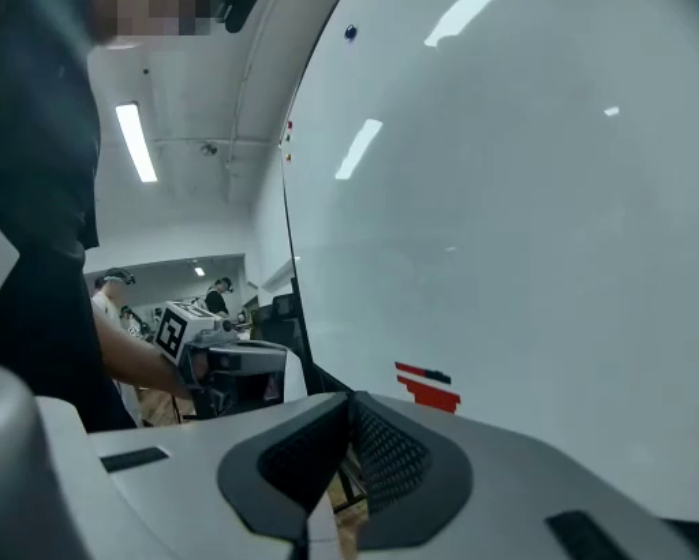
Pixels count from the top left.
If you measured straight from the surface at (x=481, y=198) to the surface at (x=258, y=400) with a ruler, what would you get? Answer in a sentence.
The real-world distance between the surface at (x=481, y=198) and the surface at (x=258, y=400) is approximately 37.3 cm.
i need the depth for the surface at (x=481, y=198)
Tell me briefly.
The depth of the surface at (x=481, y=198) is 15.3 cm.
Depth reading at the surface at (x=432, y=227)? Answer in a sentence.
The camera is separated from the surface at (x=432, y=227) by 20.6 cm.
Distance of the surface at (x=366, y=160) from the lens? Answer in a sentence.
The z-distance from the camera to the surface at (x=366, y=160) is 28.7 cm.
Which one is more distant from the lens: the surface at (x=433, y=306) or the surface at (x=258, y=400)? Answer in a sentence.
Comparing the surface at (x=433, y=306) with the surface at (x=258, y=400), the object at greater depth is the surface at (x=258, y=400).
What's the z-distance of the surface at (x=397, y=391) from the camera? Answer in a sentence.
Judging by eye, the surface at (x=397, y=391) is 28.6 cm from the camera.
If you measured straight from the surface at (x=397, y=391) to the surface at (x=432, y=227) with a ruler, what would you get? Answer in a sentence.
The straight-line distance between the surface at (x=397, y=391) and the surface at (x=432, y=227) is 24.1 cm.
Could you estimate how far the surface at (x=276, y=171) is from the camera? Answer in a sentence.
In camera coordinates, the surface at (x=276, y=171) has a depth of 209.4 cm.
